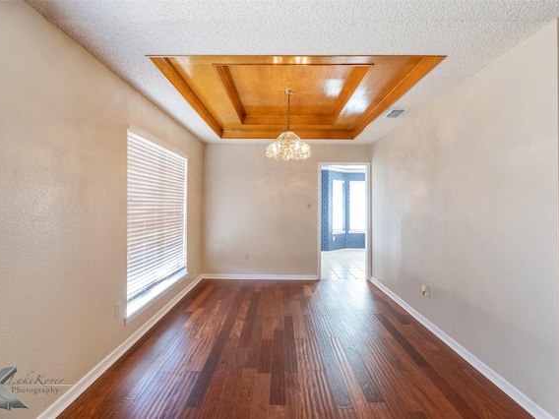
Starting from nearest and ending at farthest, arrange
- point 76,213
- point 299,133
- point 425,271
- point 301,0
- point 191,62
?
1. point 301,0
2. point 76,213
3. point 191,62
4. point 425,271
5. point 299,133

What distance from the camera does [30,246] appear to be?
1.42 metres

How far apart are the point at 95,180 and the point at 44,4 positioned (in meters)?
1.08

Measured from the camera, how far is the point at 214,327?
2.69 m

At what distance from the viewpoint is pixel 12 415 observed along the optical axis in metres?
1.32

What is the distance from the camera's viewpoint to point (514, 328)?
5.48 ft

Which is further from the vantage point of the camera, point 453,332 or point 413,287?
point 413,287

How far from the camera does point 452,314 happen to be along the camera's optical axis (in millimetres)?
2271

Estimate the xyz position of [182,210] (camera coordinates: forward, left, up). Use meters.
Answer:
(3.73, 1.47, -0.02)

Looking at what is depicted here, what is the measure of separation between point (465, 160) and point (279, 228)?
2.99 meters

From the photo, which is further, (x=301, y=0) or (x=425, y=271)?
(x=425, y=271)

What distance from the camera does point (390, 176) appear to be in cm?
363

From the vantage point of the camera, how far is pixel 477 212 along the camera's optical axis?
1.99 m

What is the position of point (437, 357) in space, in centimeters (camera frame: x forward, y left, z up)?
(212, -139, -130)

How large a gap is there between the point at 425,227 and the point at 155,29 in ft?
9.94

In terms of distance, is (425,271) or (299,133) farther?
(299,133)

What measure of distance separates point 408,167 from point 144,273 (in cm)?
339

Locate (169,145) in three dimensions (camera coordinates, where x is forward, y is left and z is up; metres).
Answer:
(3.15, 1.40, 0.82)

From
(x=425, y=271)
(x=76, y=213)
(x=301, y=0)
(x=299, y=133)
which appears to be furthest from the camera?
(x=299, y=133)

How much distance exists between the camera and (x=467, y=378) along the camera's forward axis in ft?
6.10

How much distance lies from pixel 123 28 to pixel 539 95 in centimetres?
268

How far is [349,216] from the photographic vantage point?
831cm

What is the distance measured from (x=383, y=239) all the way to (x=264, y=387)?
2.84 meters
